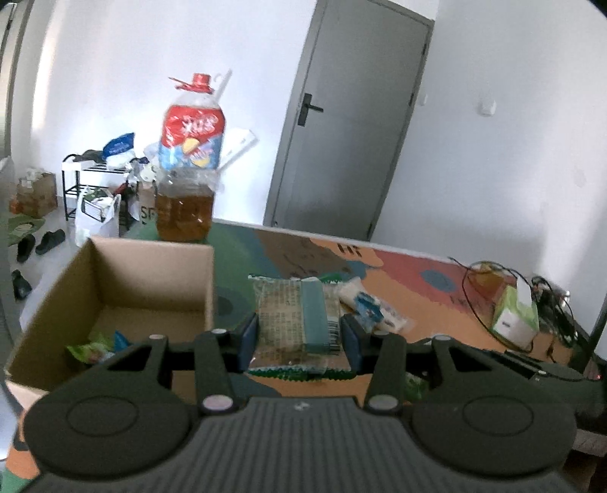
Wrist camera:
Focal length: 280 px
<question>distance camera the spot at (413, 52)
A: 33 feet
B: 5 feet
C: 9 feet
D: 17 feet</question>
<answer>B</answer>
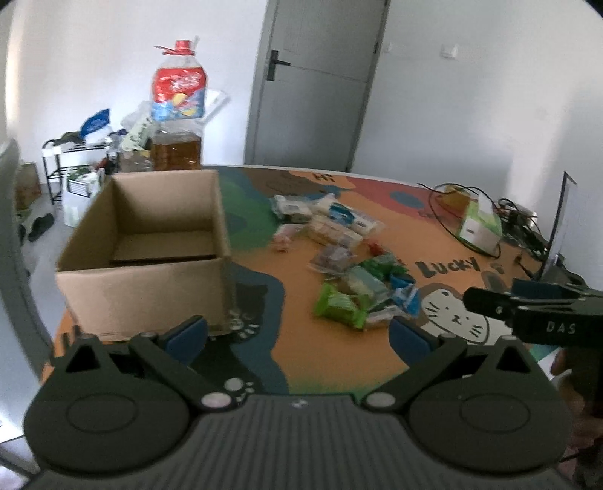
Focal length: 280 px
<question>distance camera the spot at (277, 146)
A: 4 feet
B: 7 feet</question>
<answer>B</answer>
